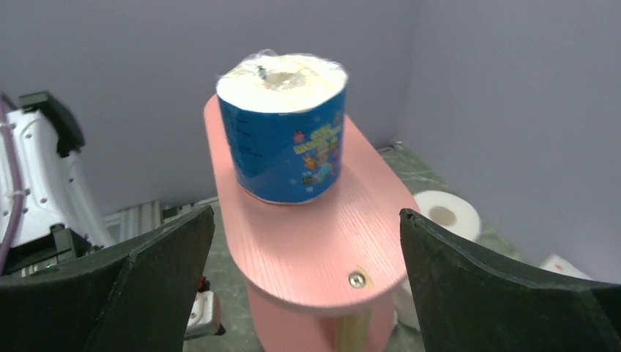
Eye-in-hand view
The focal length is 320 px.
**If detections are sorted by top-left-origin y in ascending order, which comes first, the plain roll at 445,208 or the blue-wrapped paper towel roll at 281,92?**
The blue-wrapped paper towel roll.

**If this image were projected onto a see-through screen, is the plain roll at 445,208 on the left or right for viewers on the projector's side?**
Right.

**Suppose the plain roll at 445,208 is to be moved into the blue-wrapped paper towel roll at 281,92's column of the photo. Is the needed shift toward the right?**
No.

